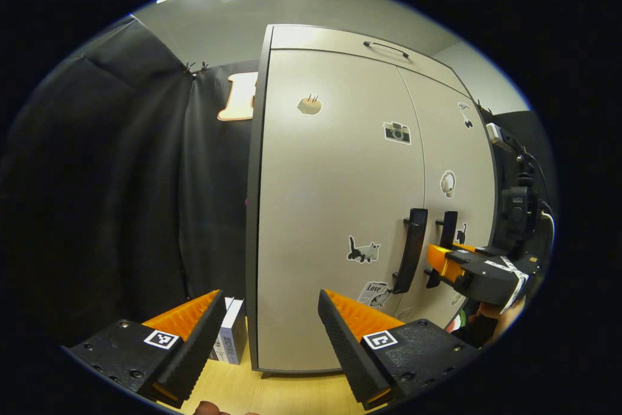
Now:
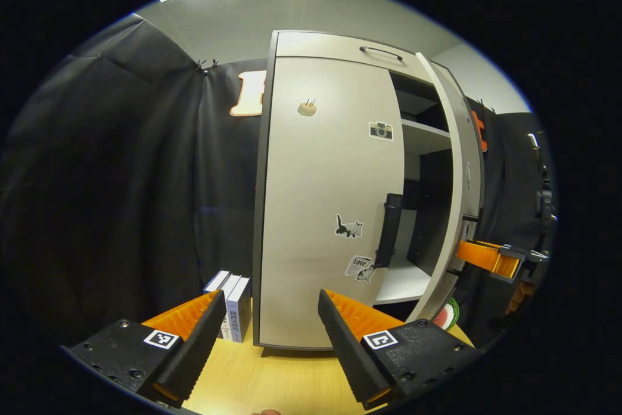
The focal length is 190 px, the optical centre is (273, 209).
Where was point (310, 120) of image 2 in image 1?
[313, 118]
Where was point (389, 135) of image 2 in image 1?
[406, 138]
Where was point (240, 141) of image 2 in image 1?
[229, 149]
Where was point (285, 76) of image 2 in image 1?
[281, 70]
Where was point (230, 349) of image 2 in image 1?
[227, 370]
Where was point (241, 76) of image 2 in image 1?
[231, 78]
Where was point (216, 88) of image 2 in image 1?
[204, 92]
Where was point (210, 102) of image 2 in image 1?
[198, 106]
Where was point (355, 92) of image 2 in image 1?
[364, 88]
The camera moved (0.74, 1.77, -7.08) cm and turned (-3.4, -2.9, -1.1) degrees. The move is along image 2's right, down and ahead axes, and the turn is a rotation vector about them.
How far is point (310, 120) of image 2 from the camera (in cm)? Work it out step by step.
Same point in image 1: (313, 118)
Lens distortion: too large to triangulate
Estimated depth ≈ 30.0 cm
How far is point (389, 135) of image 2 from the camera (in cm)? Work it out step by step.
Same point in image 1: (406, 138)
Lens distortion: too large to triangulate
Estimated depth ≈ 28.0 cm
